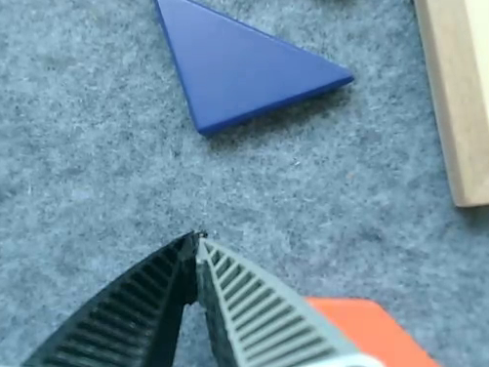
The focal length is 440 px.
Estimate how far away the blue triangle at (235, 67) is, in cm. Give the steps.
True span ≈ 3.2 cm
Edges: (207, 134), (253, 28)
Span in pixels = √((253 − 207)² + (134 − 28)²) = 116 px
Depth = focal length × true span ÷ span in pixels = 440 × 3.2 ÷ 116 = 12.1 cm
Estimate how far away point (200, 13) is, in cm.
12.7
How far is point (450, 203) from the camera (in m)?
0.124
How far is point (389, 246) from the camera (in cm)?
12.6
